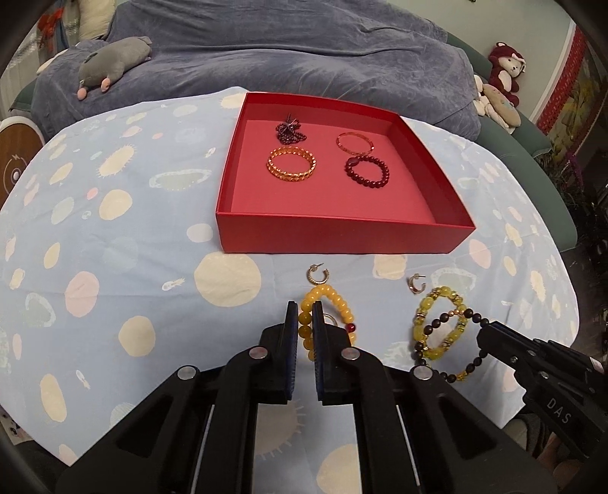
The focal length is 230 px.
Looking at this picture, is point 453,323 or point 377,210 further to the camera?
point 377,210

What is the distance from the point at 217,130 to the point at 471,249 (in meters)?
0.383

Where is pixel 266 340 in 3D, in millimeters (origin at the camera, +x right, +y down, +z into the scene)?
(-16, 39, 90)

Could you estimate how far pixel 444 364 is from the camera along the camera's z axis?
16.3 cm

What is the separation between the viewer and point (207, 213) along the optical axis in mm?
208

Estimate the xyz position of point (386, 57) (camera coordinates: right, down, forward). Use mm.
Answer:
(432, -1000, 874)

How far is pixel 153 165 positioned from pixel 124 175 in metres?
0.042

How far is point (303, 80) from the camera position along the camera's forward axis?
2.272 ft

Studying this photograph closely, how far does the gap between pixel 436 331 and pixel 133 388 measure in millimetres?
258

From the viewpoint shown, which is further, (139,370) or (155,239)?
(155,239)

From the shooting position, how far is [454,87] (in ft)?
2.824

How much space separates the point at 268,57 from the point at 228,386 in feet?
3.397

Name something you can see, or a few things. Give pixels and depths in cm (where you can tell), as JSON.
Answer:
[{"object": "red tray", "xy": [342, 238], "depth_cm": 18.4}, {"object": "amber bead bracelet", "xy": [334, 298]}, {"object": "blue spotted cloth", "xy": [114, 266], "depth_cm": 16.0}, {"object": "grey-blue blanket", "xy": [304, 49], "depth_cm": 84.3}, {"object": "yellow bead bracelet", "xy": [426, 308]}, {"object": "dark bead bracelet", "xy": [471, 365]}]

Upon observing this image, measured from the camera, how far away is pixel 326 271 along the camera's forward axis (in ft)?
0.637

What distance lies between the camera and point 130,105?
0.570 metres

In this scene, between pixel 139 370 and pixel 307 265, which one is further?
pixel 307 265

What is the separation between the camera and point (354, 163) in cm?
28.1

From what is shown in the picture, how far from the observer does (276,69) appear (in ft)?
2.185
